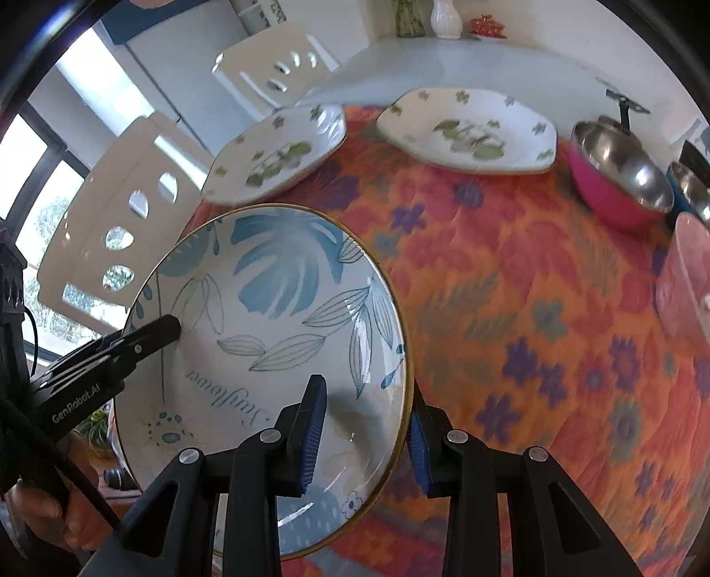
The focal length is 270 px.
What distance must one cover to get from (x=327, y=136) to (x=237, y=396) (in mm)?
294

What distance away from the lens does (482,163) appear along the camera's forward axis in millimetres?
214

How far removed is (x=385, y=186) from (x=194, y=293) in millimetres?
189

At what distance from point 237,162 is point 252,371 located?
0.308m

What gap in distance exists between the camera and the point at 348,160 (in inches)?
10.35

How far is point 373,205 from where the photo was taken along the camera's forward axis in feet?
0.756

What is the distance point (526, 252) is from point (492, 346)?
8.3 centimetres

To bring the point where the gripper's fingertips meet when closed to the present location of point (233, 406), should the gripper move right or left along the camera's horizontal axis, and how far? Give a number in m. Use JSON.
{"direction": "left", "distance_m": 0.071}

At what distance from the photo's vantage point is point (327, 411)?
12.4 cm

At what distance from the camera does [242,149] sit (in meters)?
0.306

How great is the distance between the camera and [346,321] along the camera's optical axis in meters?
0.132

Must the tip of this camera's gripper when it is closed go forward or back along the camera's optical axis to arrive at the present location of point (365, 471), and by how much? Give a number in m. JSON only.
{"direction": "back", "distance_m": 0.033}

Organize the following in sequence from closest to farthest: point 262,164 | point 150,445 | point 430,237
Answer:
point 150,445 → point 430,237 → point 262,164

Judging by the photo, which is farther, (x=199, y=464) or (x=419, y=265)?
(x=419, y=265)

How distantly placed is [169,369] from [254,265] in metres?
0.096

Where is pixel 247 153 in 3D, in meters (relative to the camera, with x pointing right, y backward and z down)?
(-0.153, -0.309, -0.224)

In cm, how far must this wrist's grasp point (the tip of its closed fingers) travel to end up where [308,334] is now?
3.9

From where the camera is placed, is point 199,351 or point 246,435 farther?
point 199,351

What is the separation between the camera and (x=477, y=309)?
0.177 m

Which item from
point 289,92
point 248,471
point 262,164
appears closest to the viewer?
point 248,471

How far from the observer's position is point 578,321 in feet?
0.499

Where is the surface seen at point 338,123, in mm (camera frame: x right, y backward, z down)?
(-22, -257, -220)

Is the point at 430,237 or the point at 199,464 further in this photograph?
the point at 430,237

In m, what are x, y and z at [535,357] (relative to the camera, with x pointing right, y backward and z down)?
(0.120, -0.155, 0.028)

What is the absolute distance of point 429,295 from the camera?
0.620 feet

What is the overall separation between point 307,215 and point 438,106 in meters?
0.263

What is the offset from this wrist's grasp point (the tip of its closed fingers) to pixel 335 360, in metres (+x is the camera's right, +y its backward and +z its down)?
(-0.012, -0.001, -0.015)
